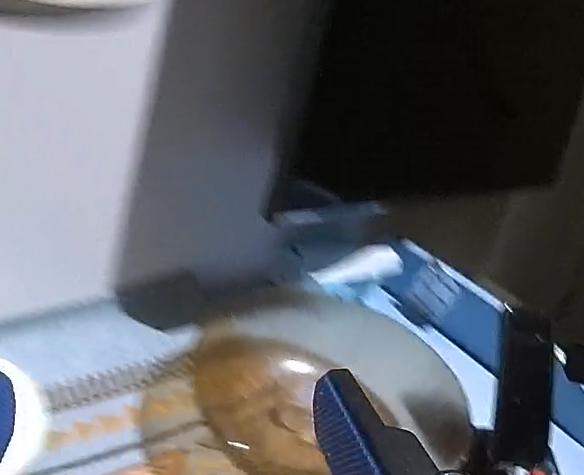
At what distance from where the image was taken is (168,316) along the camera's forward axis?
57.7cm

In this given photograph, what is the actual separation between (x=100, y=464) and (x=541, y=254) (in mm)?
1510

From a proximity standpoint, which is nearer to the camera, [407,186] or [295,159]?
[295,159]

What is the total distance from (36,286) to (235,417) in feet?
0.751

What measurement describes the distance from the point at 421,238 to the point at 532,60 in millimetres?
412

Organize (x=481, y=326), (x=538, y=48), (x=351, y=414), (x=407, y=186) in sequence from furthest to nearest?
1. (x=538, y=48)
2. (x=481, y=326)
3. (x=407, y=186)
4. (x=351, y=414)

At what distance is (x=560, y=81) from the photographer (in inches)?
35.79

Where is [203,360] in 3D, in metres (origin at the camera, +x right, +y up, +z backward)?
(-0.076, -0.109, -0.461)

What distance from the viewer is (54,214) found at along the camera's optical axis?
17.72 inches

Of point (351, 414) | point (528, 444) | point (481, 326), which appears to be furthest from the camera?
point (481, 326)

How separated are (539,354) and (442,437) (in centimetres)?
13.6

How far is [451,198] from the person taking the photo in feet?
2.502

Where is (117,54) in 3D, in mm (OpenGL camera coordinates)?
(-142, 157, -419)

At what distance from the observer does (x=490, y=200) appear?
4.100 ft

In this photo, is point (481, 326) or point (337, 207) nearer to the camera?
point (337, 207)

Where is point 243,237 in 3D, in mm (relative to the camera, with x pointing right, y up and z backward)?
(-59, 0, -656)

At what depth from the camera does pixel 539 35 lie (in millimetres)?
751

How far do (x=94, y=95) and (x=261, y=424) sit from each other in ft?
1.097

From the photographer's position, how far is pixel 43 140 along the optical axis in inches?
16.03

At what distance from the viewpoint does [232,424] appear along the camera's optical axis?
0.467 m

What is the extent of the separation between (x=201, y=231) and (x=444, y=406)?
1.066 ft

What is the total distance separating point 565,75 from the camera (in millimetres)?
925
